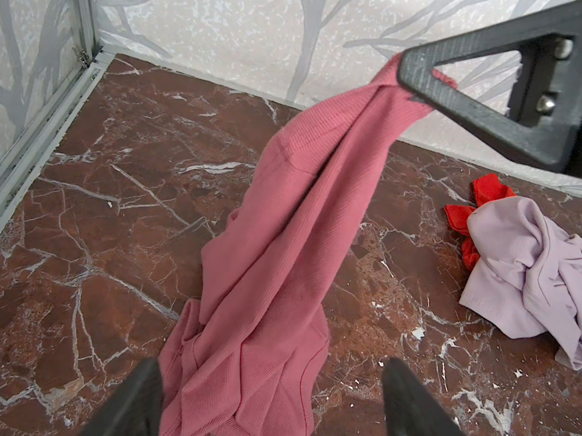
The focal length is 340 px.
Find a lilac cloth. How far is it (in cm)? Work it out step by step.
Pixel: (541, 286)
Edges: (506, 334), (575, 235)
Size in the image = √((575 − 506)² + (334 − 235)²) = 121 px
Actual size ≈ 18.2 cm
Depth = focal length × actual size ÷ size in the image = 340 × 18.2 ÷ 121 = 51.1 cm
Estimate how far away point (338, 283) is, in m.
0.485
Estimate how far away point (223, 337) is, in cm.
30.4
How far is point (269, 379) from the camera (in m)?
0.351
